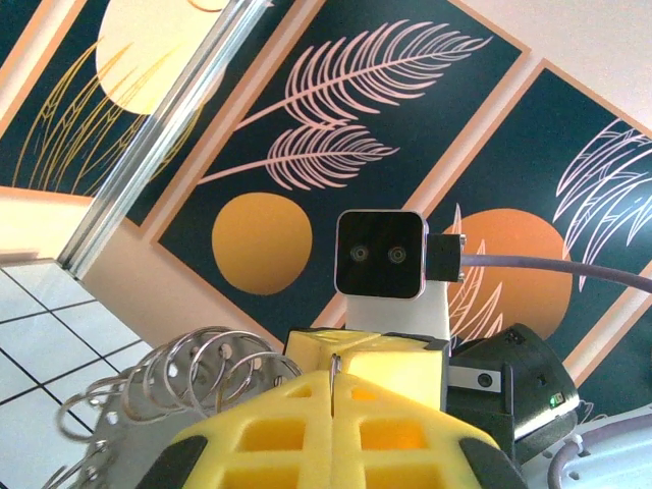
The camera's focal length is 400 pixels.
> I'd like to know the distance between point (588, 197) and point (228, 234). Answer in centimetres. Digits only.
58.3
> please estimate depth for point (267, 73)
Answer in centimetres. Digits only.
67.9
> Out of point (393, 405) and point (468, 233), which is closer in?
point (393, 405)
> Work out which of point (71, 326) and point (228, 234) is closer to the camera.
point (71, 326)
